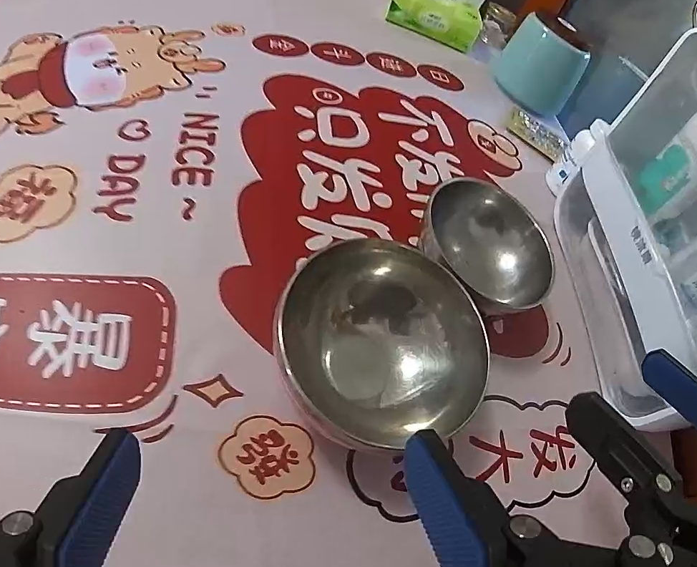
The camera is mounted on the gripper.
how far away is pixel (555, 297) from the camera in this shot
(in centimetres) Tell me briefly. Along the camera's viewing axis, pixel (555, 297) is 37.9 centimeters out.
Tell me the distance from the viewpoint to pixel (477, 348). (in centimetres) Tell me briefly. The estimated depth of pixel (477, 348) from the camera is 24.6 centimeters.
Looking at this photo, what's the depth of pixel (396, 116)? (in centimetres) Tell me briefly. The z-distance from the camera to pixel (396, 116) is 43.9 centimeters.
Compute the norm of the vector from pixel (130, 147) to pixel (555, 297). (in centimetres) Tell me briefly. A straight line from pixel (130, 147) to pixel (555, 297) would be 39.6 centimeters long.
